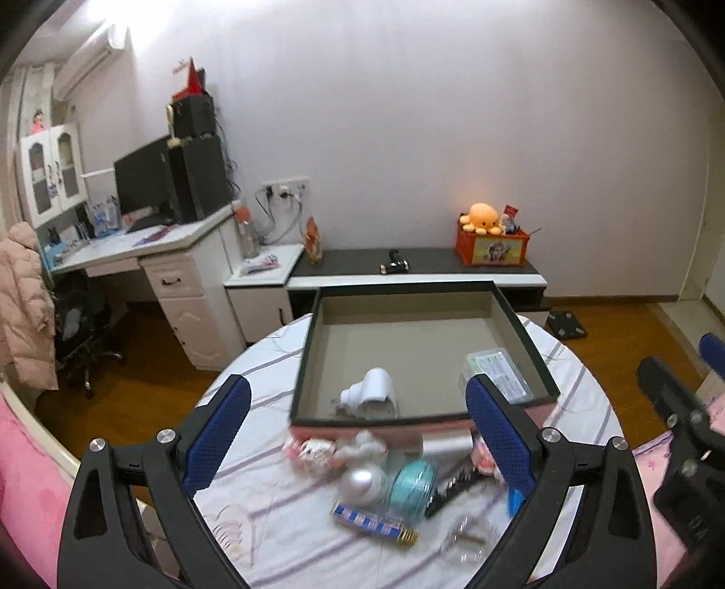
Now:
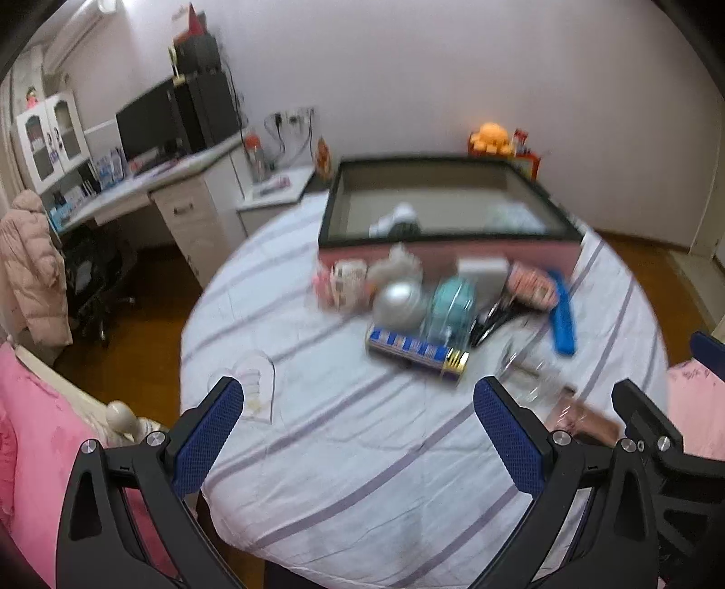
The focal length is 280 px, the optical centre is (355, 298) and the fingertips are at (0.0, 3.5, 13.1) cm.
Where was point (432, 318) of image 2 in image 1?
[390, 502]
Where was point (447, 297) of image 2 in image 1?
[406, 485]
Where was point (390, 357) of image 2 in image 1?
[352, 528]
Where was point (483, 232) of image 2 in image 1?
[450, 414]
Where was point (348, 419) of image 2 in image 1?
[315, 572]
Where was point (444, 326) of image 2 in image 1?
[400, 509]
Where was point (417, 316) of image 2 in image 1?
[377, 499]
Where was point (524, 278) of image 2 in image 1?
[485, 458]
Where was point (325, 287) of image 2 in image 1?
[296, 458]
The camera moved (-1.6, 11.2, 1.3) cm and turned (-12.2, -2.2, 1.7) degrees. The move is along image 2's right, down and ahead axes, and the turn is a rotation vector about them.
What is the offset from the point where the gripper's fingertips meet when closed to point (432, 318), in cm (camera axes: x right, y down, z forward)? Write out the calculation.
Same point in image 1: (390, 502)
Lens distortion: too large to triangulate
Depth by eye ~ 20.3 cm
Right of the camera ~ 5.8 cm
Down from the camera ~ 1.5 cm
From the fingertips = (right, down, depth) - fingertips = (5.8, 1.5, 20.3) - (0.0, 3.5, 13.1) = (5.8, -2.0, 7.2) cm
Would the fingertips close on that exact spot? no
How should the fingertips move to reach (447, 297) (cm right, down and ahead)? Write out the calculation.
Same point in image 1: (406, 485)
Lens distortion: too large to triangulate
Depth by eye ~ 20.4 cm
Right of the camera ~ 7.0 cm
Down from the camera ~ -0.1 cm
From the fingertips = (right, down, depth) - fingertips = (7.0, -0.1, 20.4) - (0.0, 3.5, 13.1) = (7.0, -3.6, 7.3) cm
Would the fingertips close on that exact spot? no
